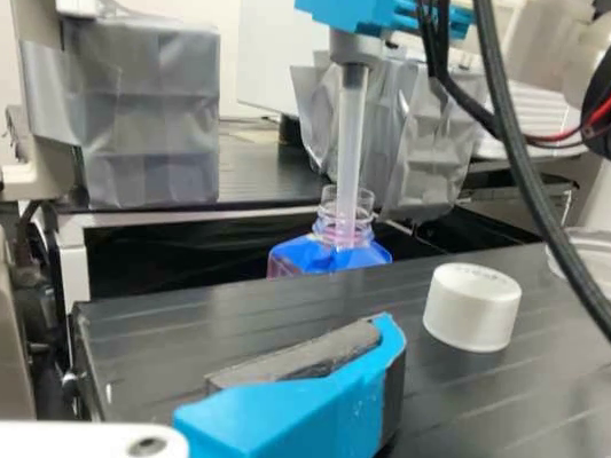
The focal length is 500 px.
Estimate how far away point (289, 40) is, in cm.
58.0
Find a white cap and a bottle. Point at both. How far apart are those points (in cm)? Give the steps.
White cap: pixel (474, 300), depth ≈ 20.9 cm
Bottle: pixel (315, 252), depth ≈ 31.2 cm
Gap in the image plane ≈ 7.2 cm
Depth gap = 31.2 - 20.9 = 10.3 cm
Total distance = sqrt(gap in the image plane^2 + depth gap^2) = sqrt(7.2^2 + 10.3^2) = 12.6 cm
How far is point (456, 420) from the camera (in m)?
0.173
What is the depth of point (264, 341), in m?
0.206
